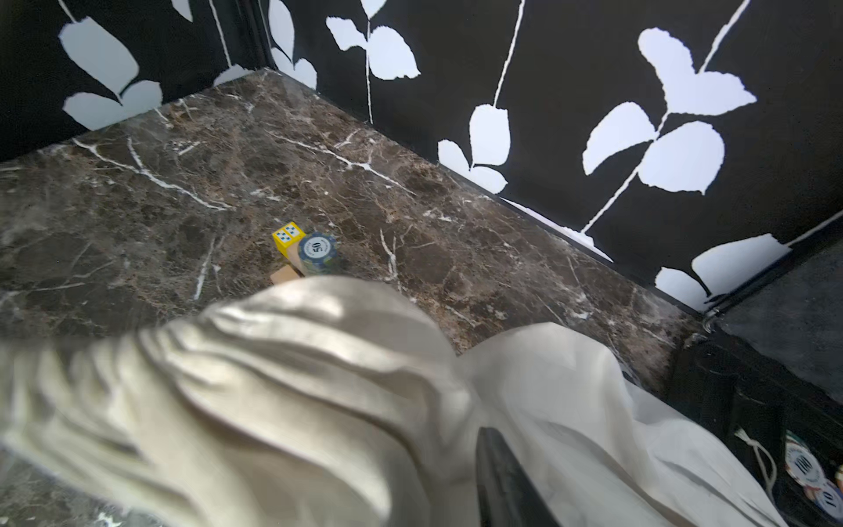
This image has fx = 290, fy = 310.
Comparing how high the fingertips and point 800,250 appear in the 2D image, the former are lower.
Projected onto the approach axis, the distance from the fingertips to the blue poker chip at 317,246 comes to 22.1 cm.
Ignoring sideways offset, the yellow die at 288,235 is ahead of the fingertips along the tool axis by 27.3 cm.
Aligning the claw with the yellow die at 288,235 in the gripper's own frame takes 15.9 cm left and 3.5 cm down.
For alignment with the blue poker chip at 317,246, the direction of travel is left.
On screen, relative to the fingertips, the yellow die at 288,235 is higher.
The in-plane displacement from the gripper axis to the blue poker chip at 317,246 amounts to 10.6 cm left and 2.7 cm down.
